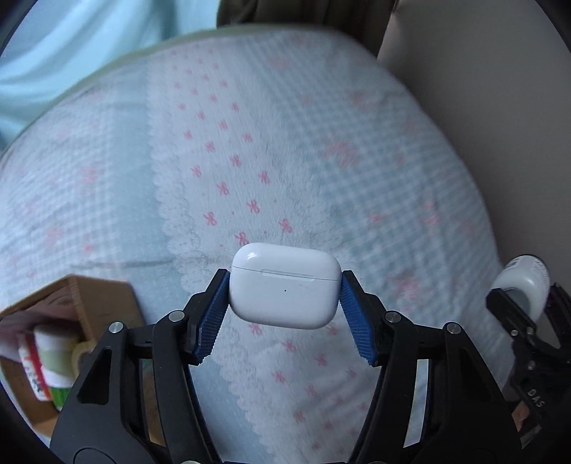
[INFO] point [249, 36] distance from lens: 0.329 metres.
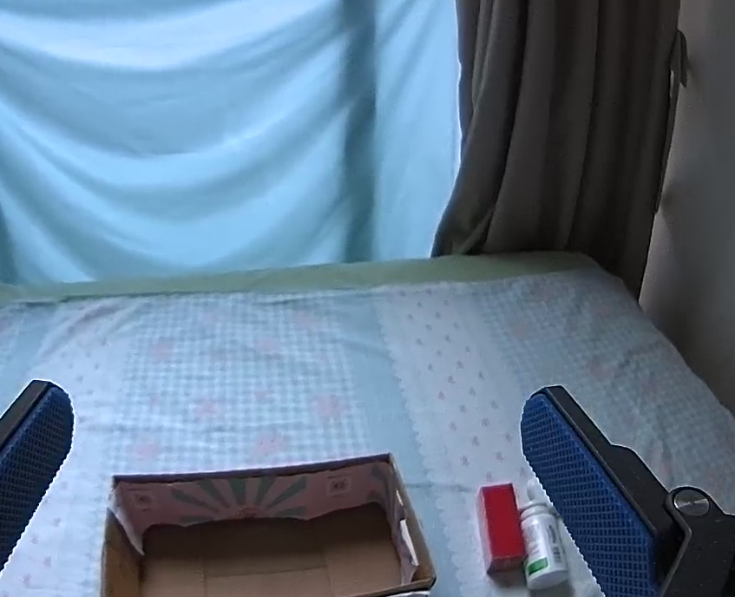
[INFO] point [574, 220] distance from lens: 1.109 metres.
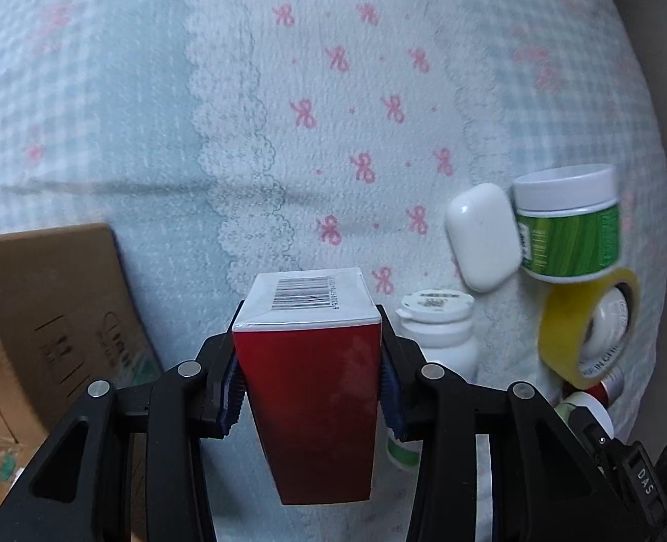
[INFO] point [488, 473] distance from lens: 0.204 metres.
